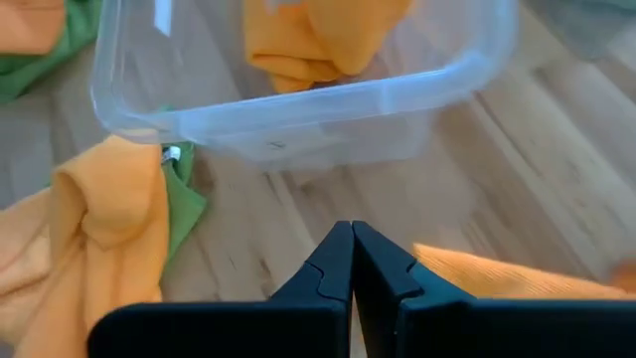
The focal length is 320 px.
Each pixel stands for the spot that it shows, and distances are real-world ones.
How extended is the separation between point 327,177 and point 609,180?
21.1 centimetres

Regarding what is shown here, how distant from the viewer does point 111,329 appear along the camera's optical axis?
0.113 ft

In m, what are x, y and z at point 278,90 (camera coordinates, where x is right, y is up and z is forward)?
(-0.042, 0.084, 0.304)

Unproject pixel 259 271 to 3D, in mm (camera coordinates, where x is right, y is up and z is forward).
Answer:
(-53, -76, 269)

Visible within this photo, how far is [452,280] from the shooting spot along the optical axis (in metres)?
0.224

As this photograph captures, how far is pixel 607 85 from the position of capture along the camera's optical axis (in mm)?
252

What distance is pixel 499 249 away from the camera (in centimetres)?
23.8

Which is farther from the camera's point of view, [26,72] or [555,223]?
[26,72]

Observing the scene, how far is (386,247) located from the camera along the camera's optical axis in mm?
84

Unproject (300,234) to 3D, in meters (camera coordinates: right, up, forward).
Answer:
(-0.019, -0.045, 0.271)

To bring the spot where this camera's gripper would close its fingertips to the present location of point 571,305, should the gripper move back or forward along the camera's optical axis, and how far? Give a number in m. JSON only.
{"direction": "back", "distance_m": 0.074}

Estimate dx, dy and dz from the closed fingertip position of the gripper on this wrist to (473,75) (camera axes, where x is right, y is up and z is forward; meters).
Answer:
(0.047, 0.059, 0.014)

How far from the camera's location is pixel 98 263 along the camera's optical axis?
0.247 meters

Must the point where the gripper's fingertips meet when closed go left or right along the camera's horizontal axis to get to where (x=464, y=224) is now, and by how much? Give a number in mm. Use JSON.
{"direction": "right", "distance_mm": 98}

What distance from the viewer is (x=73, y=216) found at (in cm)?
23.4

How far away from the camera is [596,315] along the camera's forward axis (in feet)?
0.113

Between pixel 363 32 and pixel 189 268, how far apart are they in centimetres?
24.4

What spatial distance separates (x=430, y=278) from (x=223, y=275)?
242 mm

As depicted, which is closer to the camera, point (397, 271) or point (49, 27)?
point (397, 271)

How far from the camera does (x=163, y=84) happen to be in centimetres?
34.2

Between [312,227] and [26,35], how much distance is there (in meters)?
0.353

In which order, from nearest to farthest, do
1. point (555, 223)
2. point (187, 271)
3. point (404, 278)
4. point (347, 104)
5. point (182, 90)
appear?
point (404, 278)
point (347, 104)
point (555, 223)
point (187, 271)
point (182, 90)

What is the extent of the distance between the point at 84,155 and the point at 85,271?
0.092 meters

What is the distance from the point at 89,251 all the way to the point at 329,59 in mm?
246

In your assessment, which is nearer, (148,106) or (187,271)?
(187,271)

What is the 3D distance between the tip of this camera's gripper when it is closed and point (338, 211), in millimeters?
160

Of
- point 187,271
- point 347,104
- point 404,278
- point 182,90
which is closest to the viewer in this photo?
point 404,278
